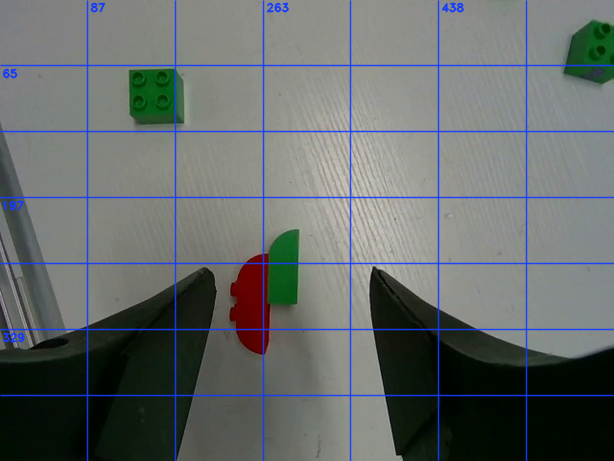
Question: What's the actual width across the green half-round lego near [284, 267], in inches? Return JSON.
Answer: {"estimate_in": 0.8}

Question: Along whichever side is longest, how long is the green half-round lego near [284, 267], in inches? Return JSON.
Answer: {"estimate_in": 1.8}

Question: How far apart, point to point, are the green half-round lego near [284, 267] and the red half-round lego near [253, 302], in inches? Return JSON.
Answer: {"estimate_in": 1.2}

